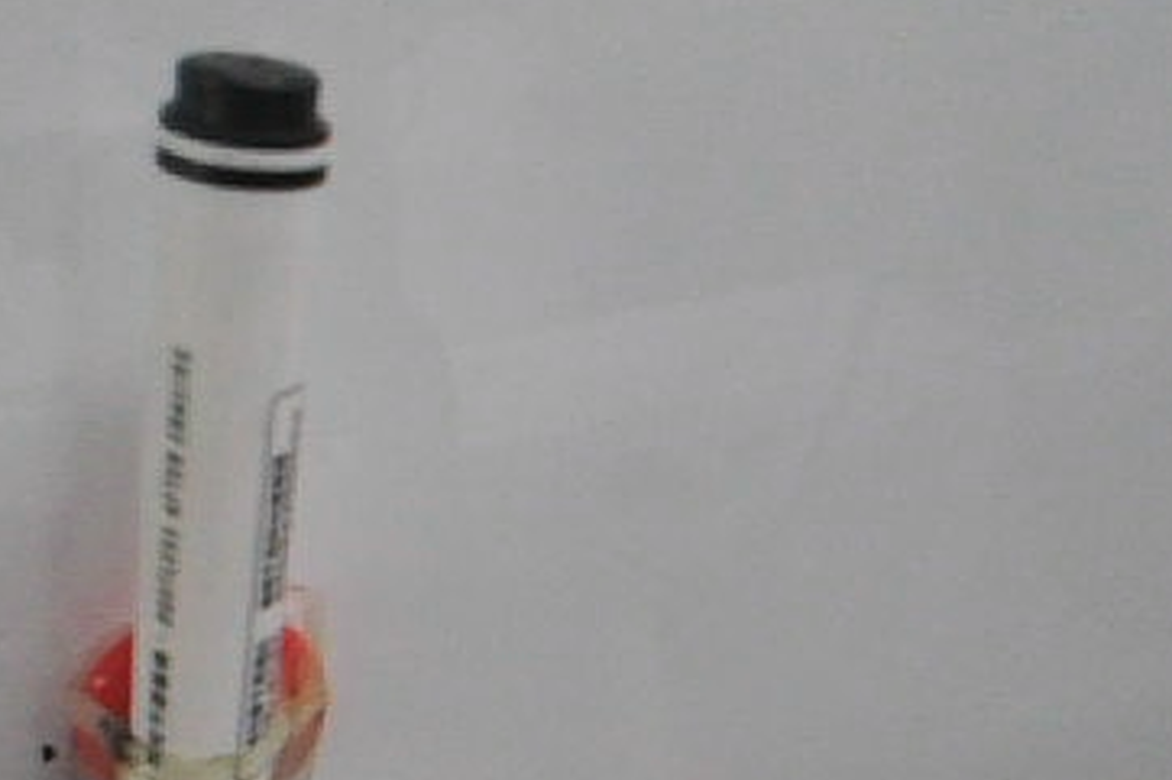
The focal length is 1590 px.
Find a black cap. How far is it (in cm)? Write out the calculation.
Location: (237, 101)
Endpoints: (173, 100), (315, 100)
Apparent span = 315 - 173 = 142 px
Physical span ≈ 1.3 cm
Distance = focal length * physical span / apparent span = 1590 * 1.3 / 142 = 14.6 cm
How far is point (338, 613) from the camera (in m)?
0.192
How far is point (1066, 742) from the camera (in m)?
0.262
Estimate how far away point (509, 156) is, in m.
0.172
